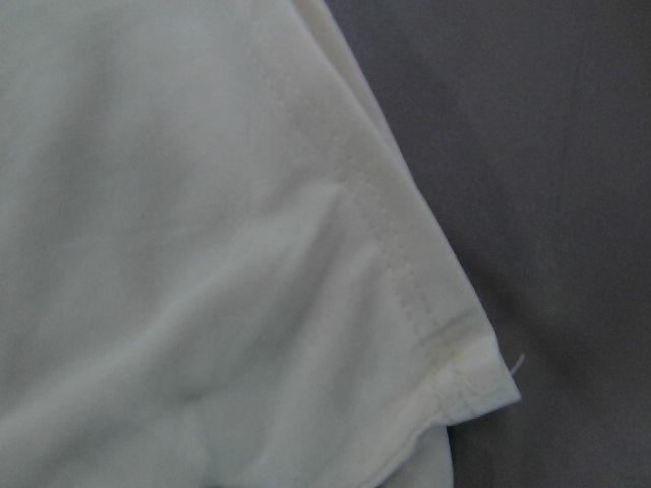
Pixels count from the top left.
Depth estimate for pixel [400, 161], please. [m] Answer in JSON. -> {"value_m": 0.133}
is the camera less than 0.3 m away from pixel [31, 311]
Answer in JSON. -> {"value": true}
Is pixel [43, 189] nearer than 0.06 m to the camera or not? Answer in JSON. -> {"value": false}
